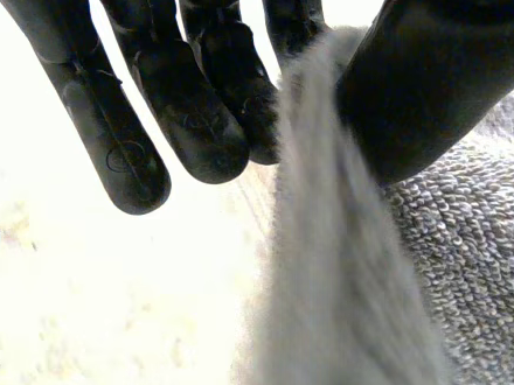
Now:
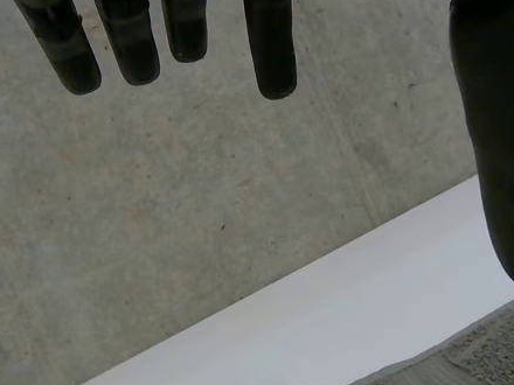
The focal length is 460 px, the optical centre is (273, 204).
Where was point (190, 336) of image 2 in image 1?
out of view
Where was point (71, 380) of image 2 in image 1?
out of view
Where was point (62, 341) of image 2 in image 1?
out of view
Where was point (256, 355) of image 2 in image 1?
out of view
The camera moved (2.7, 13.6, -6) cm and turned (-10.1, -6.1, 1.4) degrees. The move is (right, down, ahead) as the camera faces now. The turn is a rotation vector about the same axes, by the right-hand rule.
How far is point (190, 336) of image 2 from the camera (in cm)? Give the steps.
Match in image 1: out of view, so can't triangulate
Depth ≈ 57.5 cm
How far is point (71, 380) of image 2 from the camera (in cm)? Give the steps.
Match in image 1: out of view, so can't triangulate
Depth ≈ 57.8 cm
